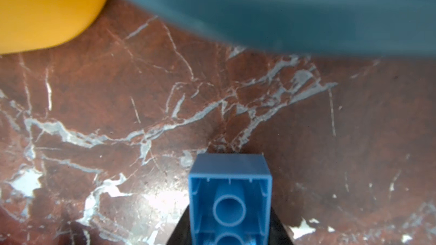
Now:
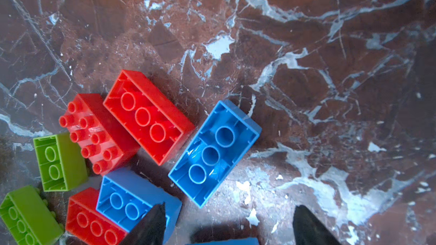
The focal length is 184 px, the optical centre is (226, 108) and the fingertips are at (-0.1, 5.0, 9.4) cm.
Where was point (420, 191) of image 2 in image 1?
out of view
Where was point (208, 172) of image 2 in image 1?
out of view
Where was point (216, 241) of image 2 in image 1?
out of view
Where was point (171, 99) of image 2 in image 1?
out of view
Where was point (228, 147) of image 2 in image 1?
out of view
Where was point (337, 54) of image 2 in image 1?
[156, 175]
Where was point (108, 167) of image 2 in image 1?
out of view
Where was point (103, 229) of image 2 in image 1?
out of view
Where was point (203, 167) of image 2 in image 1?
out of view
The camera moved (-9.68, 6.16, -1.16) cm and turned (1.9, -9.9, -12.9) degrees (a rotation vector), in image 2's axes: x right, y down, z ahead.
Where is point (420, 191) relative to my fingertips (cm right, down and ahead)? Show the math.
In image 1: out of view, so can't triangulate
Depth by eye: about 10.9 cm
Right of the camera: about 11.5 cm
Down from the camera: about 4.6 cm
From the fingertips = (right, down, depth) - fingertips = (11.5, 4.6, 10.9) - (-0.1, 5.0, 9.4) = (11.6, -0.4, 1.5) cm
Between the fingers? no
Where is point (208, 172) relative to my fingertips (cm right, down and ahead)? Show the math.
In image 1: out of view, so can't triangulate
Depth by eye: about 12.7 cm
Right of the camera: about -1.2 cm
Down from the camera: about 4.2 cm
From the fingertips = (right, down, depth) - fingertips = (-1.2, 4.2, 12.7) - (-0.1, 5.0, 9.4) = (-1.1, -0.8, 3.3) cm
Between the fingers? no
